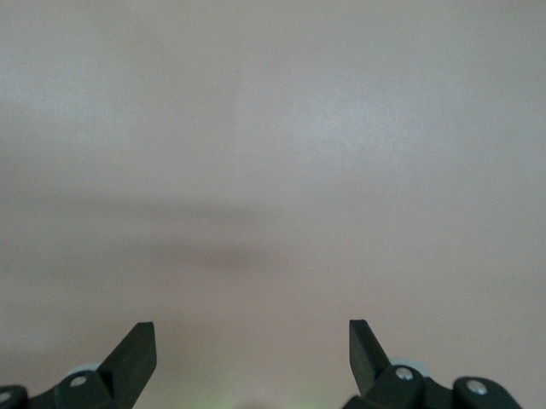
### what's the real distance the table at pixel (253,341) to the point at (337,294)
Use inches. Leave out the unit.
7.4

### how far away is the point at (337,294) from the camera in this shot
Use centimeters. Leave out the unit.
62.4

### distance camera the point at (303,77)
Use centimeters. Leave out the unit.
56.7

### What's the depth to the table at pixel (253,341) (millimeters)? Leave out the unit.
646

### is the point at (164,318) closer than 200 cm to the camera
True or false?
true

